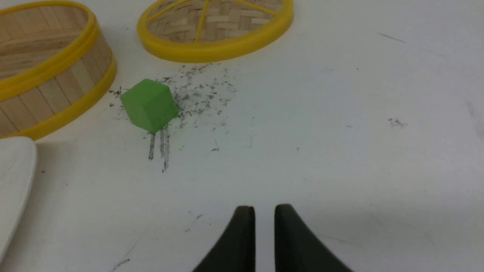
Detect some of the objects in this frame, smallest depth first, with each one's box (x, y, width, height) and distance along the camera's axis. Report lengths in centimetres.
1. white plate: [0, 137, 37, 125], 30.4 cm
2. green cube: [120, 79, 58, 54], 31.9 cm
3. round wooden basket: [0, 1, 116, 138], 33.5 cm
4. round wooden basket: [137, 0, 156, 63], 43.9 cm

